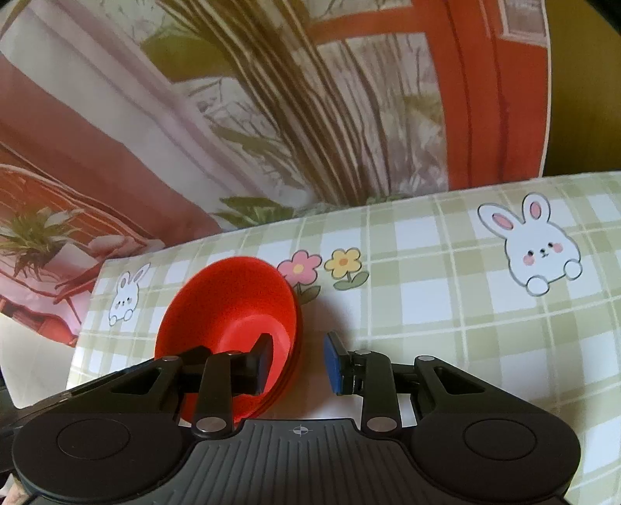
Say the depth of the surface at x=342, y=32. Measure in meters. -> 0.146 meters
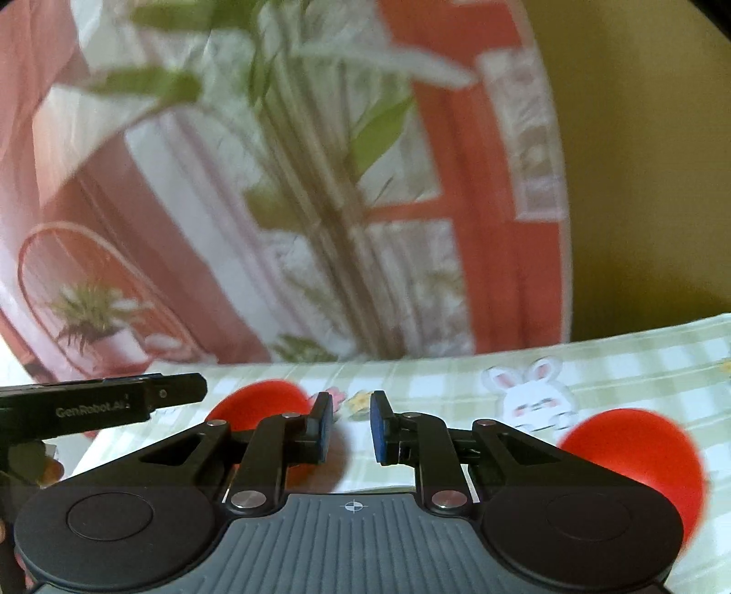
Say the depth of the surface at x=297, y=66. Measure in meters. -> 0.223 meters
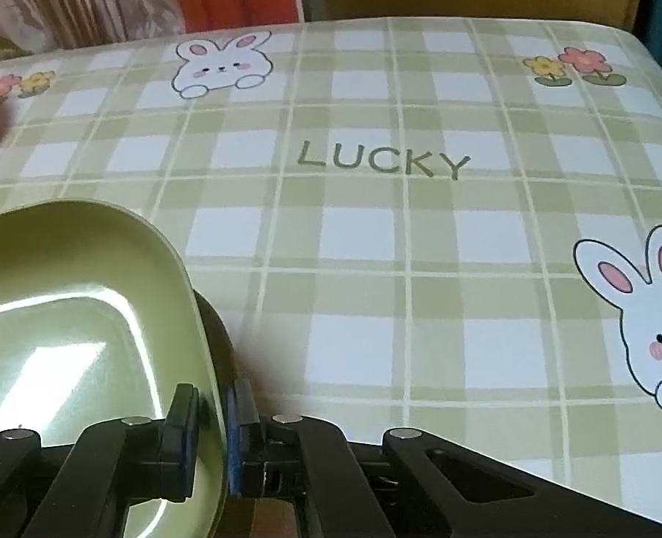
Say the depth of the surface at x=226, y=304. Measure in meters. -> 0.250 meters
